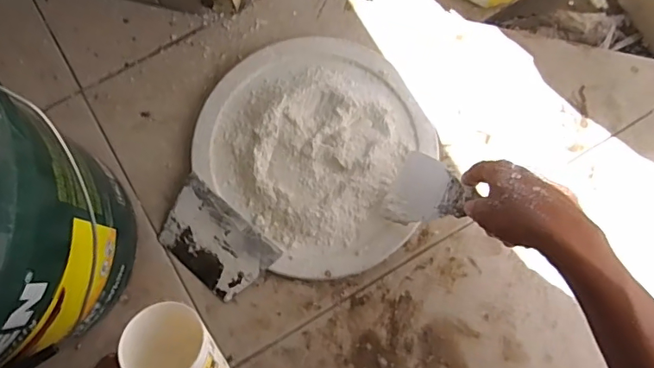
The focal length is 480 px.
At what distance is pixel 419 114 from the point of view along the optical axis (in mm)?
615

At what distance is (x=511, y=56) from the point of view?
653 millimetres

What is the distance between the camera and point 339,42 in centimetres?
63.3

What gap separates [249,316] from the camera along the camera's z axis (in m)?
0.59

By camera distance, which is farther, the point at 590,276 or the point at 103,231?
the point at 103,231

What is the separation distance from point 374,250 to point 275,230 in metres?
0.12

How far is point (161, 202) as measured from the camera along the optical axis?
2.013ft

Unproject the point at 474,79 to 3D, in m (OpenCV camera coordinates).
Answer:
(0.195, -0.138, 0.641)

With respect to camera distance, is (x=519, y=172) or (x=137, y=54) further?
(x=137, y=54)

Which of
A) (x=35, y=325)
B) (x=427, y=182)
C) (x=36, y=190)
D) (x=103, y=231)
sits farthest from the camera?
(x=427, y=182)

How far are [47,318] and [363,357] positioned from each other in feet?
1.12

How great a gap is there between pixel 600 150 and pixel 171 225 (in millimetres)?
562

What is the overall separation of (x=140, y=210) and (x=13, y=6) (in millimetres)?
344

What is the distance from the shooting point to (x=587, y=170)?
0.63 m

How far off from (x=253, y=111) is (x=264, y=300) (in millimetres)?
235

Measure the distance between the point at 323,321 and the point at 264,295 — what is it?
0.08m

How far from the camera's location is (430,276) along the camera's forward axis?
59.9cm

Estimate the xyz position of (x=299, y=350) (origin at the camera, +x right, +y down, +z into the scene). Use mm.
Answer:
(-33, 199, 580)

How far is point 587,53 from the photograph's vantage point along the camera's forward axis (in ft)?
2.18

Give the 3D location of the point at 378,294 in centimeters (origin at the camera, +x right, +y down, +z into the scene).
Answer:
(6.3, 13.5, 59.4)

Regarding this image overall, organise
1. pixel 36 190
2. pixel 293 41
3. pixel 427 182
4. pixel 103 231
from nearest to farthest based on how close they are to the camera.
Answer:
pixel 36 190
pixel 103 231
pixel 427 182
pixel 293 41

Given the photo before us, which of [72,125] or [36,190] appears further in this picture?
[72,125]

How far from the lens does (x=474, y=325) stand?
594mm
